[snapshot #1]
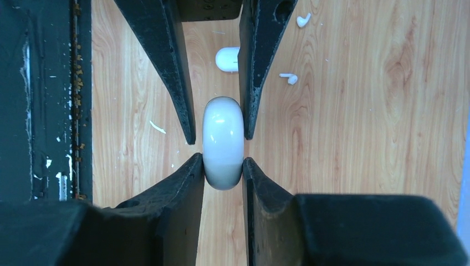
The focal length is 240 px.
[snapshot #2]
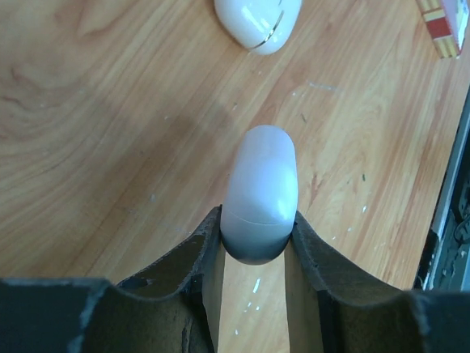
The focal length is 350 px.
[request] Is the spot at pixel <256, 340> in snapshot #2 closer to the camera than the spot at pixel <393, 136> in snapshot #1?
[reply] Yes.
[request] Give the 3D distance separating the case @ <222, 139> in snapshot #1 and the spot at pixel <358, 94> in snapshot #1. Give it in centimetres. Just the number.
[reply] 40.5
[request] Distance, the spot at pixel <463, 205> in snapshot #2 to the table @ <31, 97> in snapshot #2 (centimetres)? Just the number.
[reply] 48.1
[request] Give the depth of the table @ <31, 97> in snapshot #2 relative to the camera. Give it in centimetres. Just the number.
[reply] 12.3
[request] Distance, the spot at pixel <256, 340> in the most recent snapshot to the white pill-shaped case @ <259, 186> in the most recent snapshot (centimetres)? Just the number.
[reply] 12.7
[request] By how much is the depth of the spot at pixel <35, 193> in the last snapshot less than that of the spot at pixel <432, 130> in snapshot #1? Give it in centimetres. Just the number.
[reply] 33.3
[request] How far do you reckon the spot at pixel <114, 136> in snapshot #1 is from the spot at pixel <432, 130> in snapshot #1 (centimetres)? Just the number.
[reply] 59.5
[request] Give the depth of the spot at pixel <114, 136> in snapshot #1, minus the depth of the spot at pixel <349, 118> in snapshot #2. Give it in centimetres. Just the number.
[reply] 15.1
